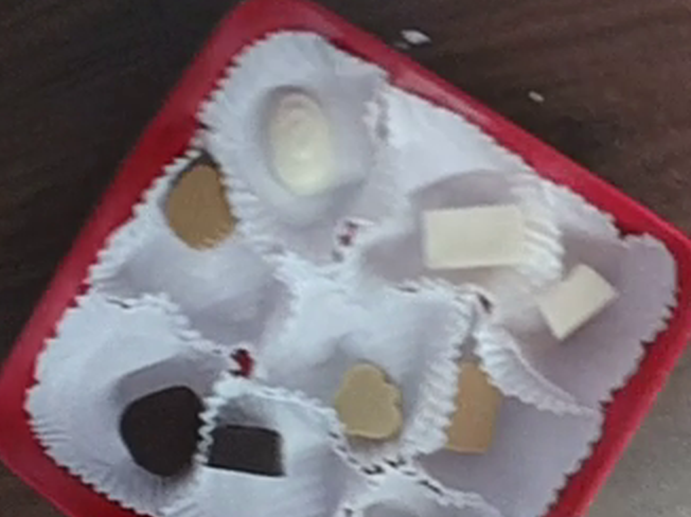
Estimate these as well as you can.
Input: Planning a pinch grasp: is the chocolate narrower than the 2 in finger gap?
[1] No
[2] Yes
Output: 2
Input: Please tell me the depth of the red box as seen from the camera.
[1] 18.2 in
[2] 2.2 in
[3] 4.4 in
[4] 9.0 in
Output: 4
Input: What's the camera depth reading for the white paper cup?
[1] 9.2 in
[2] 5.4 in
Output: 1
